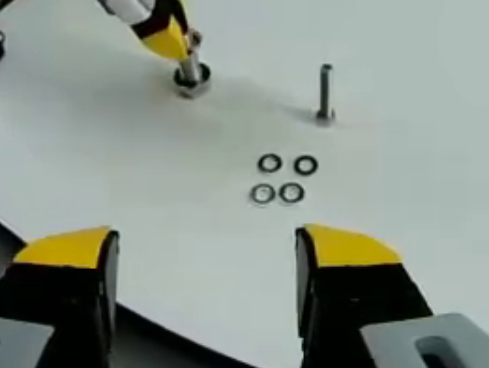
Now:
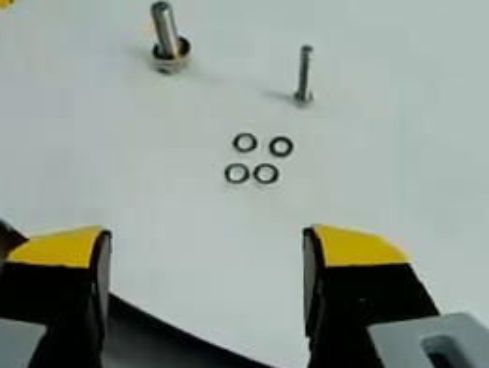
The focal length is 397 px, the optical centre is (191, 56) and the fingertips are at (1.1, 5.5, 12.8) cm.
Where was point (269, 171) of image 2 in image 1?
[295, 190]
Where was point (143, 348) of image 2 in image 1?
[169, 366]
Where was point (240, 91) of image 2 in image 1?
[263, 112]
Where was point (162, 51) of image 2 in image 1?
[183, 77]
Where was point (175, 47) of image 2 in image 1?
[196, 73]
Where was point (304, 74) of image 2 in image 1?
[325, 92]
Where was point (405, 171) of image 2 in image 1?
[429, 184]
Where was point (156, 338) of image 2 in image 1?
[182, 357]
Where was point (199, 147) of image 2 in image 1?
[223, 169]
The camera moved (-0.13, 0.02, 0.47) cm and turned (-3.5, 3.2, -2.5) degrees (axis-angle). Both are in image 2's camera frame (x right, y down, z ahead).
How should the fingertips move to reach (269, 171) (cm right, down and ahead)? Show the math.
In image 1: (295, 190)
Lens distortion: too large to triangulate
Estimated depth: about 28.2 cm
Right of the camera: about 5.8 cm
Down from the camera: about 8.5 cm
From the fingertips = (right, down, depth) - fingertips = (5.8, 8.5, 28.2) - (1.1, 5.5, 12.8) = (4.7, 3.0, 15.4) cm
Between the fingers? no
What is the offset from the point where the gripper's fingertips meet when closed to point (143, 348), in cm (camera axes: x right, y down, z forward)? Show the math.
In image 1: (169, 366)
Lens distortion: too large to triangulate
Estimated depth: about 20.3 cm
Right of the camera: about -3.1 cm
Down from the camera: about 18.7 cm
From the fingertips = (right, down, depth) - fingertips = (-3.1, 18.7, 20.3) - (1.1, 5.5, 12.8) = (-4.2, 13.2, 7.5) cm
Between the fingers? no
